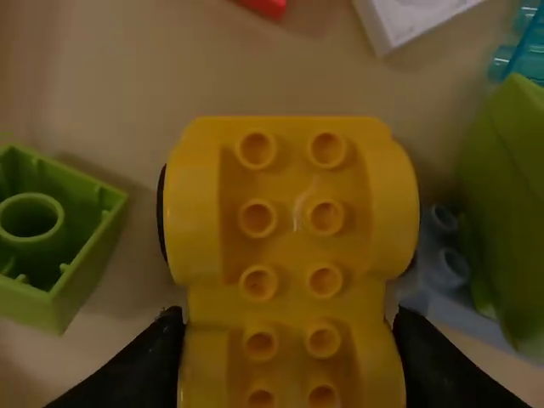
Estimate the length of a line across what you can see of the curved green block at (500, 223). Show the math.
Physical span ≈ 6.3 cm
Opposite edges: (500, 86), (500, 325)
Span in pixels = 325 − 86 = 239 px
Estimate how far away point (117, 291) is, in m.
0.102
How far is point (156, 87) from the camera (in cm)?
9.4
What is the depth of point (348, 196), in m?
0.066
